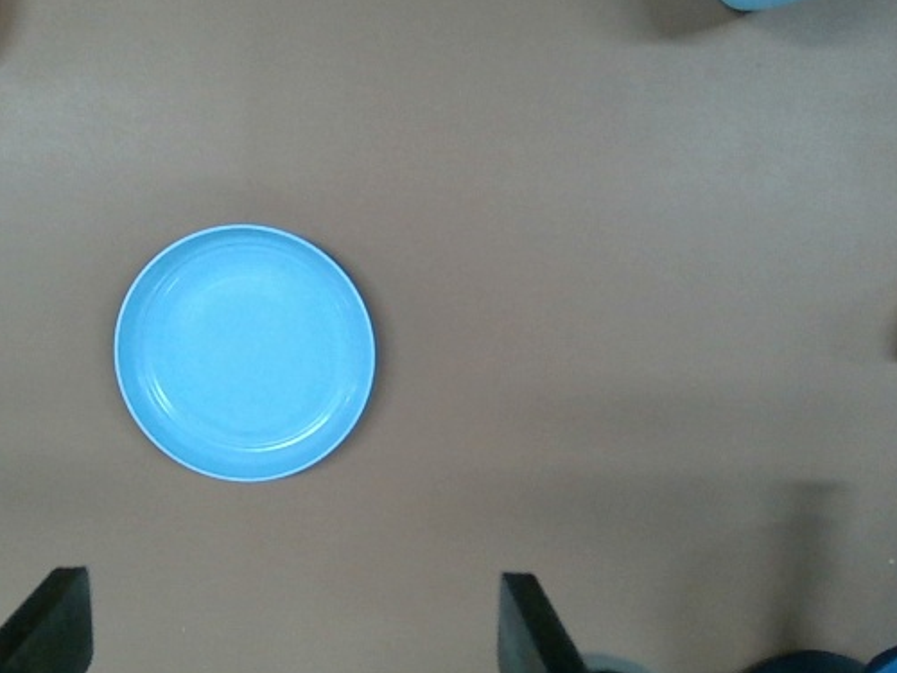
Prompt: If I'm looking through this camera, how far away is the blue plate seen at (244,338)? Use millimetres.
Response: 550 mm

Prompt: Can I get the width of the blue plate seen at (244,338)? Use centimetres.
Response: 20 cm

